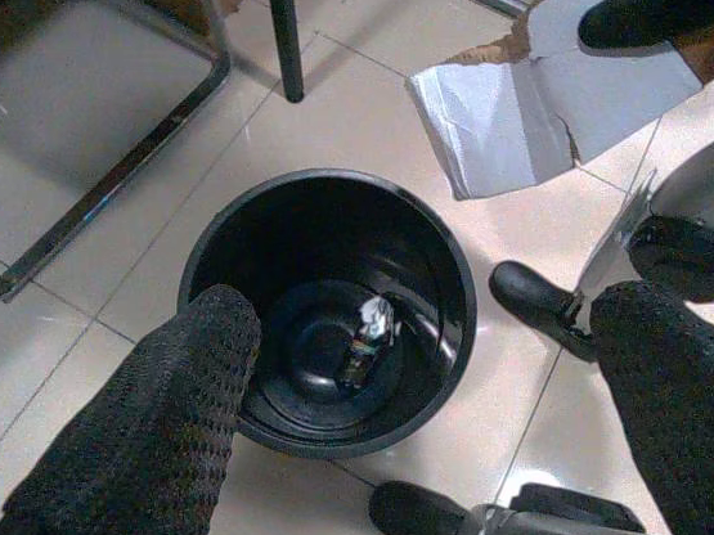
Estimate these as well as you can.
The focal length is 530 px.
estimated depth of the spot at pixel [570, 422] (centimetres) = 68.8
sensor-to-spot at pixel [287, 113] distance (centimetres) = 83.2
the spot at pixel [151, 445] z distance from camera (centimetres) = 6.4
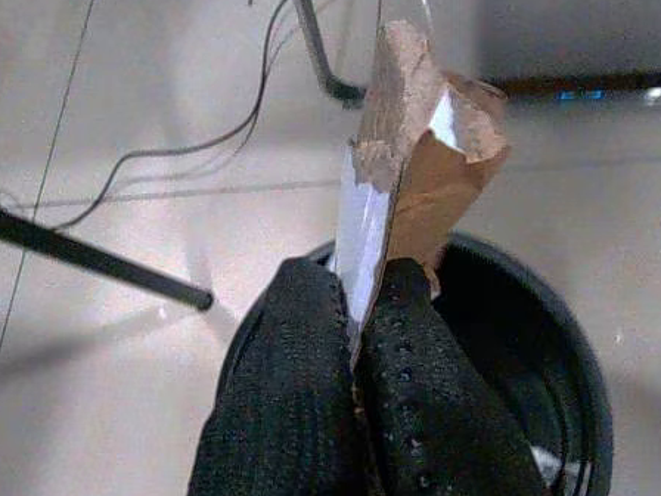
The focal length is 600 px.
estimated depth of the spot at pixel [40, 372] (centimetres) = 85.6
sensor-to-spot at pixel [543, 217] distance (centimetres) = 66.1
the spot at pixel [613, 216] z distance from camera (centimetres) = 63.8
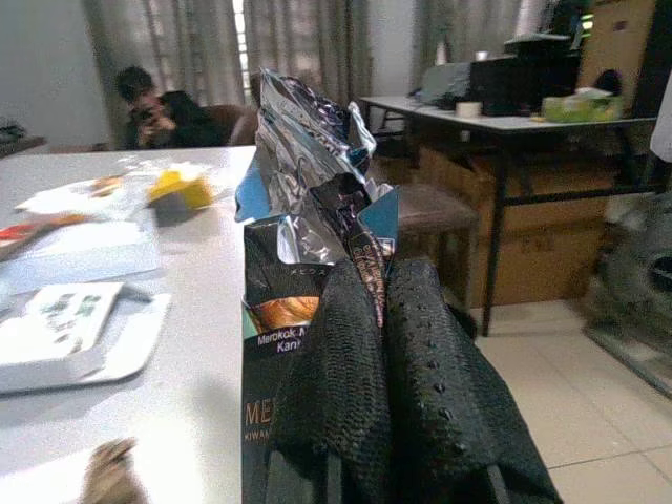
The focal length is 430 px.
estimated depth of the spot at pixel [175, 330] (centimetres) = 33.6
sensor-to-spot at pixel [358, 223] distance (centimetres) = 11.6
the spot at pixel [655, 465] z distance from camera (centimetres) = 112.1
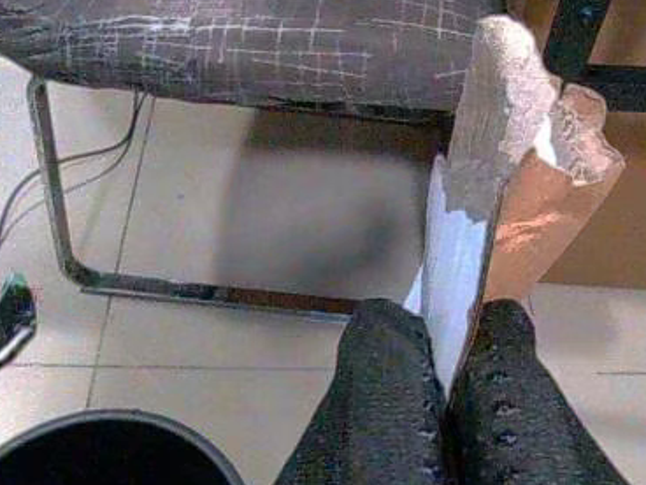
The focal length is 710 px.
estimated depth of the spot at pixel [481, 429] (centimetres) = 6.6
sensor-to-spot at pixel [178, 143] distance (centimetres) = 113.3
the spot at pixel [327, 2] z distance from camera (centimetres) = 64.2
